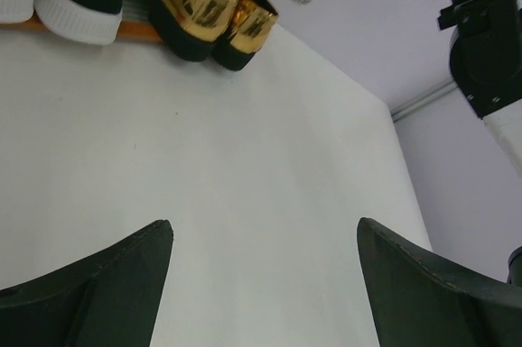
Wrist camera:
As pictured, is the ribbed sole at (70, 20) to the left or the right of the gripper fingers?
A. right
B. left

B.

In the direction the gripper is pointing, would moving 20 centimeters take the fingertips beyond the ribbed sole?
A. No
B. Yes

A.

